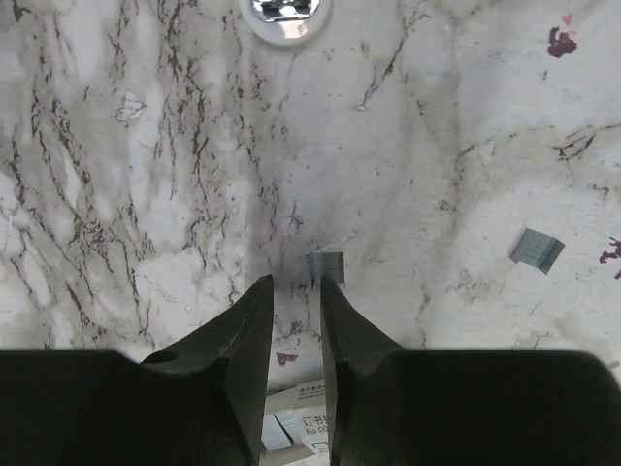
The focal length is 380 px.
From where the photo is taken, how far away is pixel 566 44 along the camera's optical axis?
0.384 feet

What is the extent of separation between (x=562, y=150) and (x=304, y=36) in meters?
0.095

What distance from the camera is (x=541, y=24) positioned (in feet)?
0.379

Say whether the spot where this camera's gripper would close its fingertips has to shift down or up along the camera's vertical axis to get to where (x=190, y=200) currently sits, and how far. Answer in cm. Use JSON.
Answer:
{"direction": "up", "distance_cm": 3.3}

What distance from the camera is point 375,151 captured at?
0.433 ft

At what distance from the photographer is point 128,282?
156 mm

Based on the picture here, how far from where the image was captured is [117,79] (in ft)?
0.416

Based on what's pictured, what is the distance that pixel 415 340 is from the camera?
16.0cm

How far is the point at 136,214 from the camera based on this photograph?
14.5 cm

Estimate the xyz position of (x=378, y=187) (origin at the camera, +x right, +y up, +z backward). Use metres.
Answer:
(0.023, 0.018, -0.137)

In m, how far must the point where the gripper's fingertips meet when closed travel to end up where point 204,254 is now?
0.038

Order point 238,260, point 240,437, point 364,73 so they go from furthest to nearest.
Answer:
point 238,260, point 364,73, point 240,437

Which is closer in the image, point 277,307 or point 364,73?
point 364,73

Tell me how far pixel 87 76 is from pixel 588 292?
0.660 ft

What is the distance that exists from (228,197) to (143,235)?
0.039 meters

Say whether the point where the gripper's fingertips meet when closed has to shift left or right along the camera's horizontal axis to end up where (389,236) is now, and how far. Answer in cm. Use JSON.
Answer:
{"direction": "right", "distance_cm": 3.5}

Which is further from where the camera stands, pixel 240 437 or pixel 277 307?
pixel 277 307

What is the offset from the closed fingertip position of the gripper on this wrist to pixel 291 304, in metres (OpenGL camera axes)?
(-0.002, -0.009, -0.007)

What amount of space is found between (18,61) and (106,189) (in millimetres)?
49

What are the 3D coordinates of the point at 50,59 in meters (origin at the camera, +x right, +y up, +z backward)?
(-0.088, 0.059, -0.126)

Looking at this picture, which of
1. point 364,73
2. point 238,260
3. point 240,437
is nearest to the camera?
point 240,437

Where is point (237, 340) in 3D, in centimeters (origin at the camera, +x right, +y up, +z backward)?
(-1.7, -2.3, -8.6)

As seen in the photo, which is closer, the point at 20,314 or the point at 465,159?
the point at 465,159

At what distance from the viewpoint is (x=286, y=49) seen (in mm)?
121

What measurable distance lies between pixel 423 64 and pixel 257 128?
5.8 cm

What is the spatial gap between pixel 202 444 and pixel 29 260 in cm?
13.8

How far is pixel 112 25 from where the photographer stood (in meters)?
0.121
